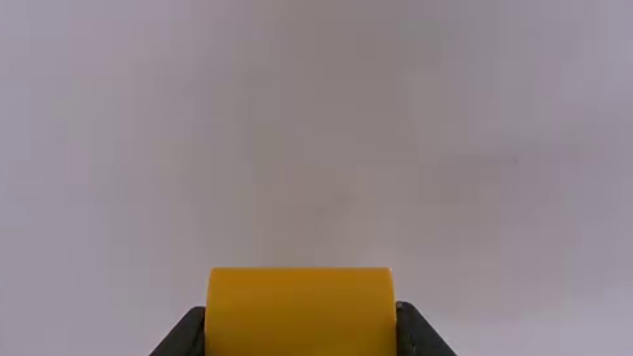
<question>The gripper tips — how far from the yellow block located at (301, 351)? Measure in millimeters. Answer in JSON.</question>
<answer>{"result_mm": 13}</answer>
